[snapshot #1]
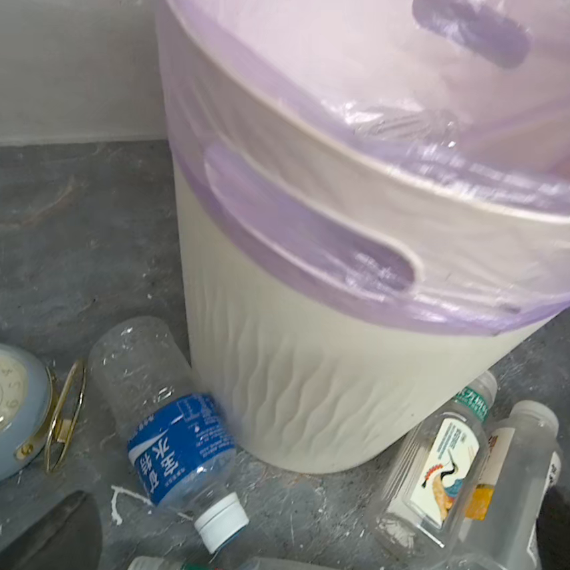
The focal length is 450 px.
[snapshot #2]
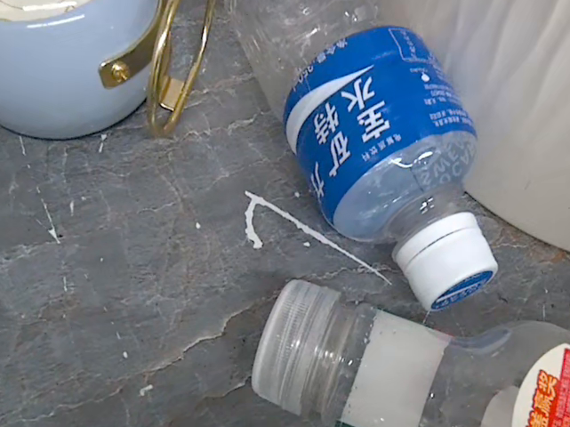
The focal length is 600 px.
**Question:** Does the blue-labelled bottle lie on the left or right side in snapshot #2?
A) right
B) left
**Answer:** A)

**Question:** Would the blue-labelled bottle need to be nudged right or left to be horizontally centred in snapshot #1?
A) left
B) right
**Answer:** B)

